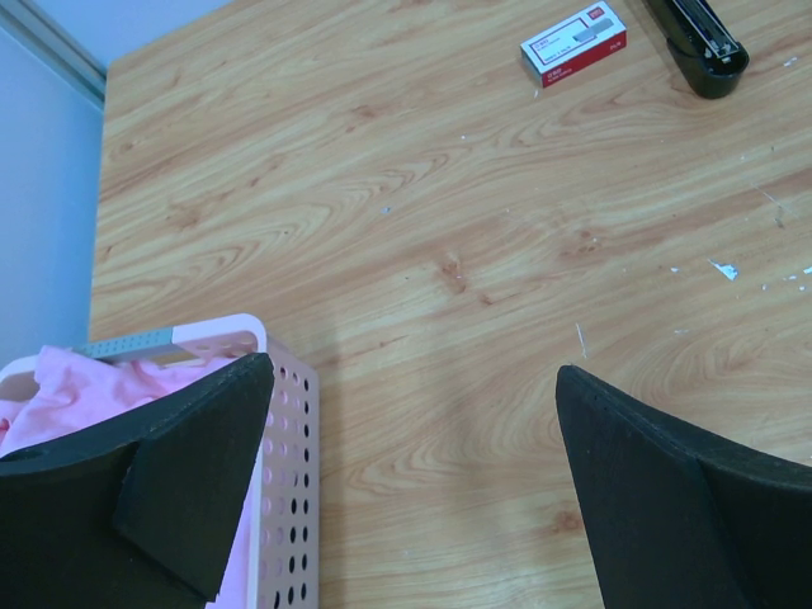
| the pink perforated basket seen at [289, 471] lateral offset | Left by 7.0 cm. |
